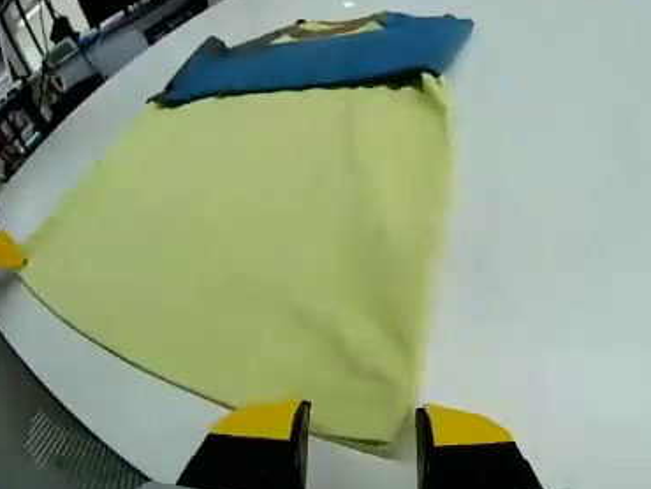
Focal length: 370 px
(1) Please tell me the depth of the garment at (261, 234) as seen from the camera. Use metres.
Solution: Around 0.203 m.
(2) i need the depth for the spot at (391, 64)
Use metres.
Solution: 0.275 m, roughly.
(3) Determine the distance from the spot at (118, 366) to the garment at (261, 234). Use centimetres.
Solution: They're about 11.1 cm apart.
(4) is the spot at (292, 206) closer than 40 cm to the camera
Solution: yes
